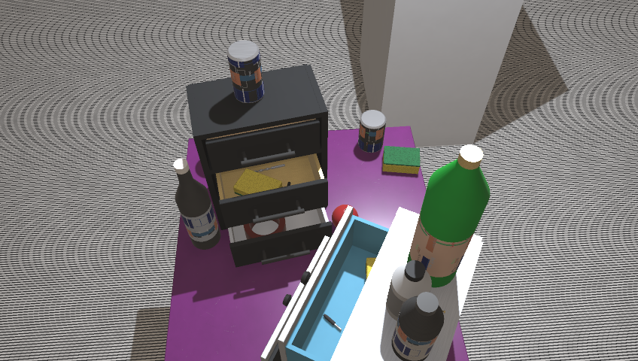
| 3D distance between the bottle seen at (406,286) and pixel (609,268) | 1.80 meters |
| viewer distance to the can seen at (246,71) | 1.03 meters |
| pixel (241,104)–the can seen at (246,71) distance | 0.10 meters |
